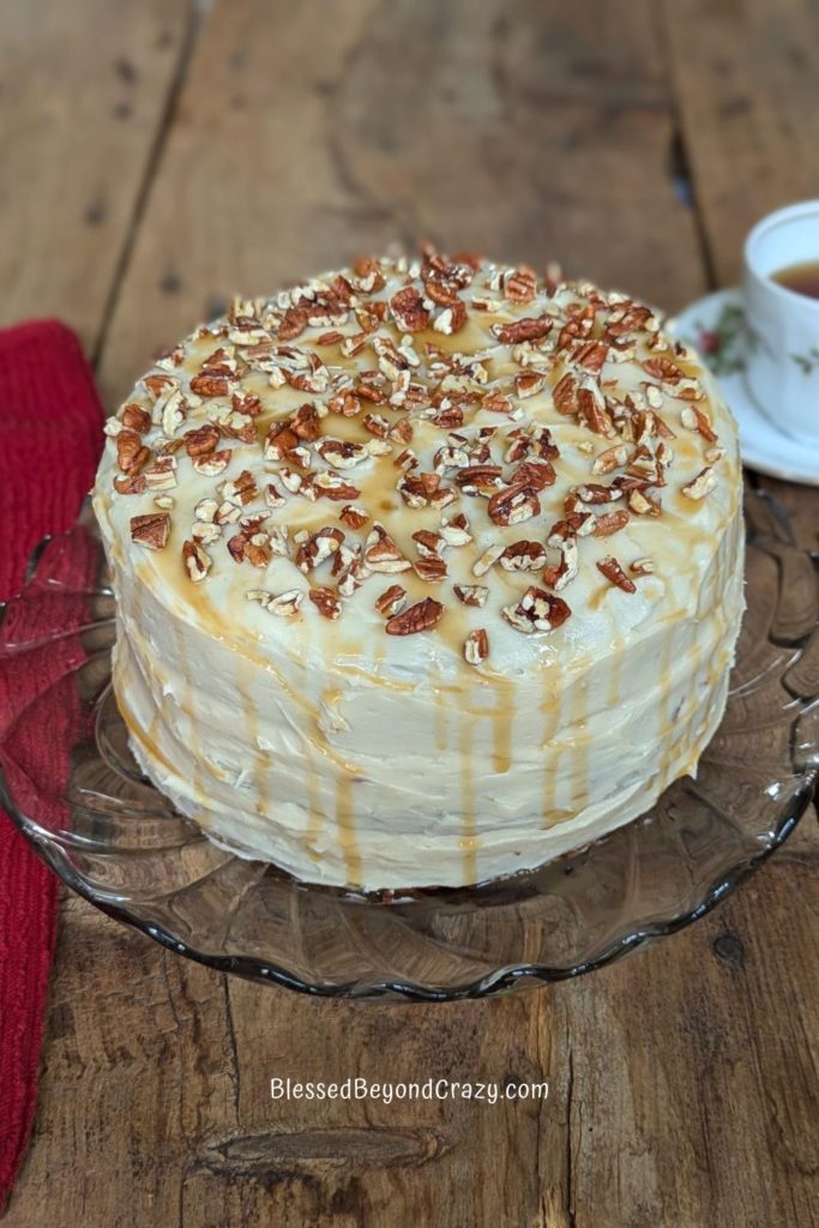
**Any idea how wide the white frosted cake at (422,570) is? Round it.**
approximately 24 cm

